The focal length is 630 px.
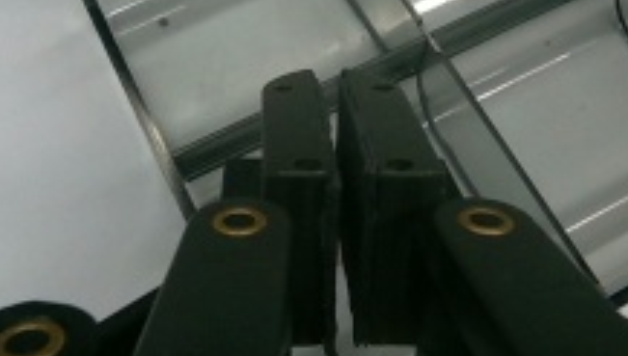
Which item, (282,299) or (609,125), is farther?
(609,125)

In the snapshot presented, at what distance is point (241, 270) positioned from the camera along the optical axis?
0.07 meters

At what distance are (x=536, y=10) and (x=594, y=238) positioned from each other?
2.32 inches

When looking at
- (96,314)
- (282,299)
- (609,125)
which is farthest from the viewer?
(609,125)

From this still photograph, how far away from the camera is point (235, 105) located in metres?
0.15

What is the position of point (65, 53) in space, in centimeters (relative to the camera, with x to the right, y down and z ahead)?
(-6.4, -3.2, 15.7)

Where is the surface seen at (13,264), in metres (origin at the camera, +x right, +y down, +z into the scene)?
(-0.068, 0.020, 0.140)

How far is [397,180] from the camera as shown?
83 millimetres

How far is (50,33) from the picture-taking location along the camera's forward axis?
15.9cm

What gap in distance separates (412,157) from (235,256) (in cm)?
3.0

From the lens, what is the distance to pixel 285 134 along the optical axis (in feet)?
0.31

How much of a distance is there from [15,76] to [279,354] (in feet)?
0.42

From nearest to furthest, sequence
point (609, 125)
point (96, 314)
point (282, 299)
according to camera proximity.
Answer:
point (282, 299) < point (96, 314) < point (609, 125)

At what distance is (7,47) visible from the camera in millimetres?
157

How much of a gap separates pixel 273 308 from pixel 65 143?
0.10 m

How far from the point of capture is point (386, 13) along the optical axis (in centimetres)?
15.2

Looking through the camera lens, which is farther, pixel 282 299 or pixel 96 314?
pixel 96 314

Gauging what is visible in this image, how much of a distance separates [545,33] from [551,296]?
0.377 feet

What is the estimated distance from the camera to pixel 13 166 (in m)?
0.15

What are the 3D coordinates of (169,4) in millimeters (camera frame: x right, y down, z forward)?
(-38, -45, 161)

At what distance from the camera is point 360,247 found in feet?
0.29

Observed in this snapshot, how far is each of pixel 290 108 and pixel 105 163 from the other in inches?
2.60
